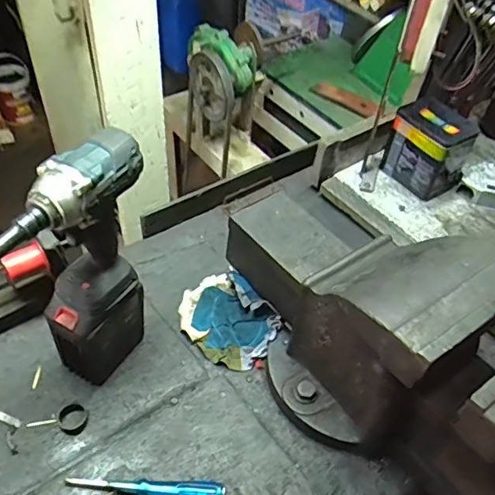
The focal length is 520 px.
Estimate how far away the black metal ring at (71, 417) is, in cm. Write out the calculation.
Opposite edges: (57, 418), (89, 418)
Physical size ≈ 4.2 cm
Size in the image = 89 - 57 = 32 px
Distance from the camera = focal length × physical size / size in the image = 520 × 4.2 / 32 = 68.2 cm
